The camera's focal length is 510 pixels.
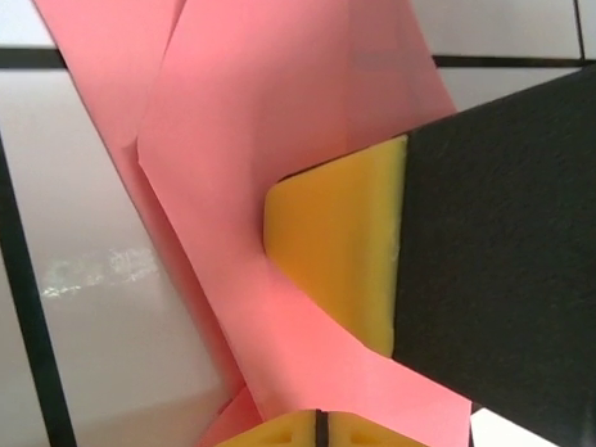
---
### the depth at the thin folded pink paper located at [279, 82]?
0.116 m

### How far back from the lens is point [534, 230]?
0.069 m

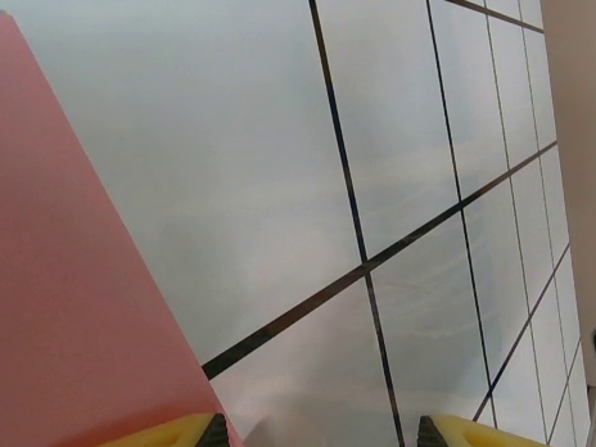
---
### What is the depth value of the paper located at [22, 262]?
0.081 m

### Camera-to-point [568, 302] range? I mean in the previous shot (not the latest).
0.069 m

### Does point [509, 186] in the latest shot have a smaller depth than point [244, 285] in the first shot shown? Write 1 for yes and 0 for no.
0

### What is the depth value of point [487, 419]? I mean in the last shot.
0.253 m

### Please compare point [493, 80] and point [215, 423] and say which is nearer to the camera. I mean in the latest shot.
point [215, 423]

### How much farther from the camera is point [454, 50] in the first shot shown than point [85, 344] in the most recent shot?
0.063 m

